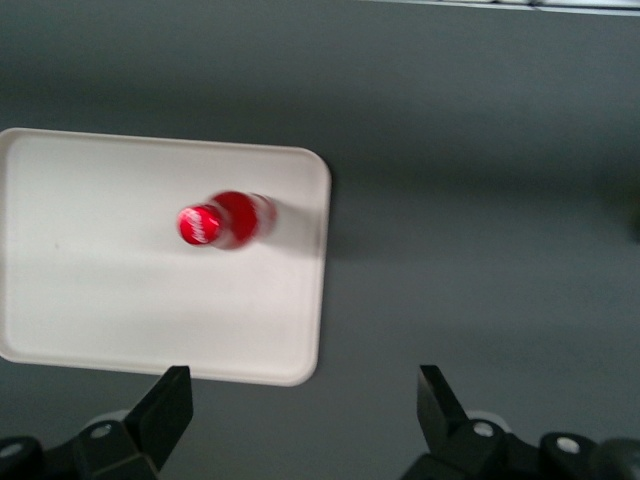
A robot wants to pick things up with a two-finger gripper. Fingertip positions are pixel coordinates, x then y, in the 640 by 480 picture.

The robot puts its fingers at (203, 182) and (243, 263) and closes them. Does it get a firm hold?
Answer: Yes

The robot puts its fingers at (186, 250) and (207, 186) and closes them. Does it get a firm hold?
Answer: Yes

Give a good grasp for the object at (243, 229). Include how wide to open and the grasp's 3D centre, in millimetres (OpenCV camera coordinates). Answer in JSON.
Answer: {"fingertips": [[219, 188], [227, 262]], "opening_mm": 55, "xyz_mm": [-75, -11, 286]}

